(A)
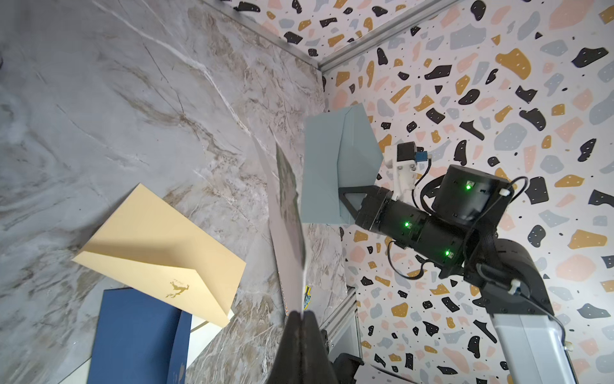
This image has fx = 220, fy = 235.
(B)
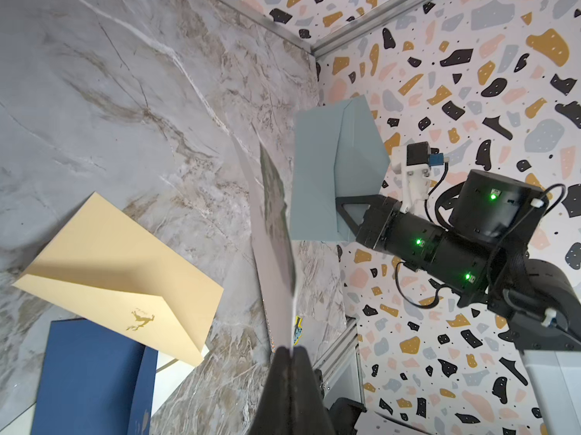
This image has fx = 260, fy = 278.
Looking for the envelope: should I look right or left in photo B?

left

